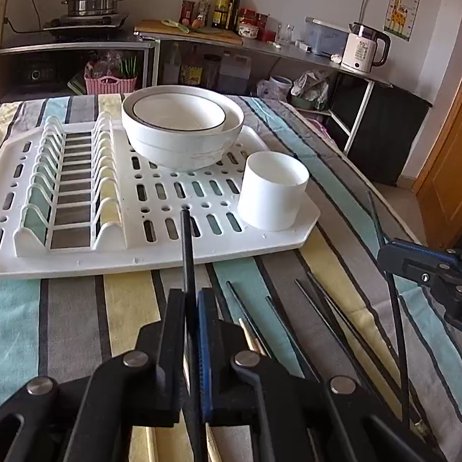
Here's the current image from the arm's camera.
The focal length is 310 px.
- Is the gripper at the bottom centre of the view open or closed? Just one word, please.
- Closed
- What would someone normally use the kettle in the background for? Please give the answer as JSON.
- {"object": "kettle", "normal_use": "boiling water"}
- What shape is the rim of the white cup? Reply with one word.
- Round
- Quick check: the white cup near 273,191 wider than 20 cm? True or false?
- false
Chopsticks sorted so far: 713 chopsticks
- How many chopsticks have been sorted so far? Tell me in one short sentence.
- So far, 713 chopsticks have been sorted.
